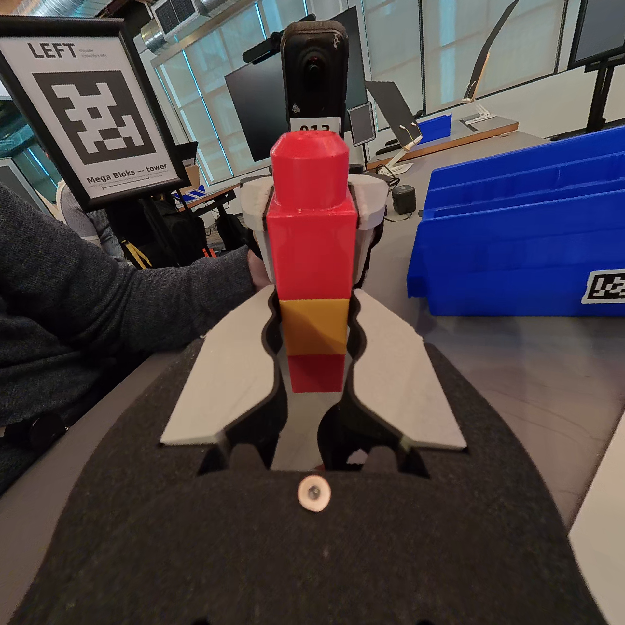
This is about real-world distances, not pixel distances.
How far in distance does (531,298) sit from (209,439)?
0.865ft

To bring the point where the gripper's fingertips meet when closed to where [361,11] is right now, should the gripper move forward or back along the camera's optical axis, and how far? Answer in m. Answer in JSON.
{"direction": "forward", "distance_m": 3.382}

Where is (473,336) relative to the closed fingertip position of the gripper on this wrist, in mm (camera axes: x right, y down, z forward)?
(141, 32, 89)

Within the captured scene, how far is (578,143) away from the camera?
0.291 m

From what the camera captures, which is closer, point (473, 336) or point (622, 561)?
point (622, 561)

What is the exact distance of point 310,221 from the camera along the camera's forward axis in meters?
0.092

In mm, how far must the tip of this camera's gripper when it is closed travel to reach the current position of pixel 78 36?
778

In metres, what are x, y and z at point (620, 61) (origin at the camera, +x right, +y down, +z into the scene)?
(1.288, -1.048, 1.096)

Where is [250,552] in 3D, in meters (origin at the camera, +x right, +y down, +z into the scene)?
(-0.010, 0.038, 0.042)

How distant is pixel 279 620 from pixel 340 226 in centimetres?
9.4

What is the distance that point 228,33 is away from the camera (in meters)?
4.104

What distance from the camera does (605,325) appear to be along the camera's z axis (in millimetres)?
204

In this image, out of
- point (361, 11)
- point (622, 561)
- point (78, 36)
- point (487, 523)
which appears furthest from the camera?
point (361, 11)

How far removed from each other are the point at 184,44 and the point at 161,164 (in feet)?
18.484

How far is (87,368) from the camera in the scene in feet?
1.115

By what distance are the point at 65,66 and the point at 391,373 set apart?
822 millimetres

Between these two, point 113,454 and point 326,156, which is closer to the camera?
point 113,454

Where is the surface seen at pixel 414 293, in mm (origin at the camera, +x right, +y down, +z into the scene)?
(98, -19, 253)

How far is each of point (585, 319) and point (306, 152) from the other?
26.7 centimetres

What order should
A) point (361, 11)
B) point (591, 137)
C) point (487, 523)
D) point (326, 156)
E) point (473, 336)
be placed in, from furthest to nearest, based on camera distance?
point (361, 11) > point (591, 137) > point (473, 336) > point (326, 156) > point (487, 523)

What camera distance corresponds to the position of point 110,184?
599 mm

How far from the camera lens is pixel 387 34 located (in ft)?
11.825

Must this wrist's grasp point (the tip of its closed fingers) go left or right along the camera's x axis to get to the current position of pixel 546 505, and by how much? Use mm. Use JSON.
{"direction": "right", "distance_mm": 45}

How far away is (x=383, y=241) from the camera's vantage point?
47.7 cm

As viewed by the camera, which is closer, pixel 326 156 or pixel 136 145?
pixel 326 156

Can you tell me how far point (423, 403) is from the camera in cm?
7.1

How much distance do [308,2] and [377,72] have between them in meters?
1.224
